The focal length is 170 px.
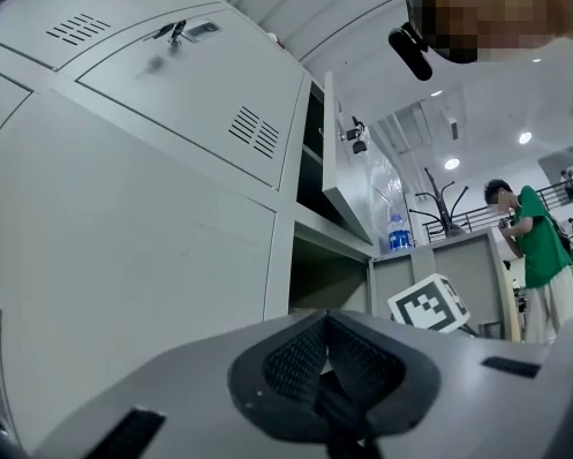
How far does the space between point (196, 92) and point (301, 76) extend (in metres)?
0.33

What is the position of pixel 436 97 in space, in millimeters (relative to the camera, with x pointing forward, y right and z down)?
(2386, 3178, -3002)

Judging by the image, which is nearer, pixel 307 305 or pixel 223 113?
pixel 223 113

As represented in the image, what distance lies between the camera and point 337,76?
3.647 ft

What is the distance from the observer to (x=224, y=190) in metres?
0.17

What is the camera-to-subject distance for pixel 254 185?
0.20 m

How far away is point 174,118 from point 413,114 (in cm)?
487.4

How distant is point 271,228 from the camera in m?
0.20

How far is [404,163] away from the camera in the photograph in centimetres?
410.6

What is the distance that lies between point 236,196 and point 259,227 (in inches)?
1.56

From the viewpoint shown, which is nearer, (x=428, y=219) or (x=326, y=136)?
(x=326, y=136)

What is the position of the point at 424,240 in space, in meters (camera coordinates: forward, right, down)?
(4.554, 4.451, 0.384)

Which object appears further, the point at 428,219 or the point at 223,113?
the point at 428,219

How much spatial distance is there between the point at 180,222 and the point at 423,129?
204.46 inches

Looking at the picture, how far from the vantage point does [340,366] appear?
3.35 inches

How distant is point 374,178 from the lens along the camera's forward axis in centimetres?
53.8

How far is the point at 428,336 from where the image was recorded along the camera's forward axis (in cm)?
5.7

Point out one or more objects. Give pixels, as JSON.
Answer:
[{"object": "grey metal locker doors", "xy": [123, 222]}]
